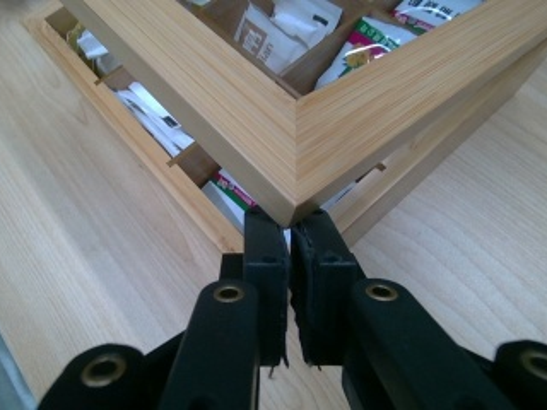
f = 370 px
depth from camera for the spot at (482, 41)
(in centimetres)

Approximately 12.6 centimetres

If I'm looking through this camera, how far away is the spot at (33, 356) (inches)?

Approximately 8.5 inches

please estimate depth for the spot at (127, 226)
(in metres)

Approximately 0.244 metres

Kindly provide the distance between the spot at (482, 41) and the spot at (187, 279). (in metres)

Approximately 0.190 metres

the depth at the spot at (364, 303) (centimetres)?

Approximately 6.8 centimetres

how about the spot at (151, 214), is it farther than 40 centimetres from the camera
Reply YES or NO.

NO

